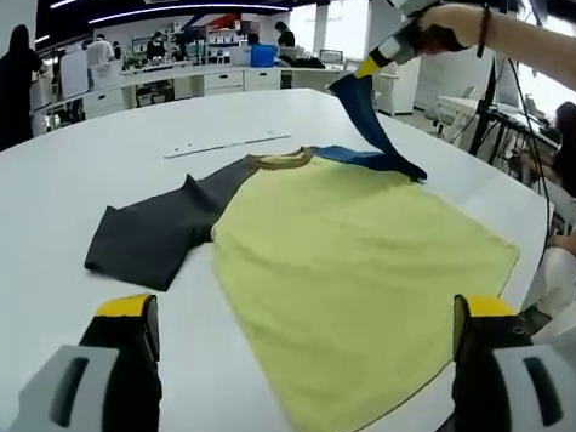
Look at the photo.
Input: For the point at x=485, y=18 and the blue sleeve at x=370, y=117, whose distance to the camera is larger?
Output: The farther one is the blue sleeve at x=370, y=117.
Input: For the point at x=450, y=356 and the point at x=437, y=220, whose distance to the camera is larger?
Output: The farther one is the point at x=437, y=220.
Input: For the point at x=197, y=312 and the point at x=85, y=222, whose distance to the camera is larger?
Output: The farther one is the point at x=85, y=222.
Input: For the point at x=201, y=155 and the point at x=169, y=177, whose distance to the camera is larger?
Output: The farther one is the point at x=201, y=155.
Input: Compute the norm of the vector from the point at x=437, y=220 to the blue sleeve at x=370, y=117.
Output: 193 millimeters or so.
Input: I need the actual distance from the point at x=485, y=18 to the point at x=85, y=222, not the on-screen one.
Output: That's roughly 598 millimeters.
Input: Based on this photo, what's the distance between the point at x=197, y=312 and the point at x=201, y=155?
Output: roughly 352 millimeters
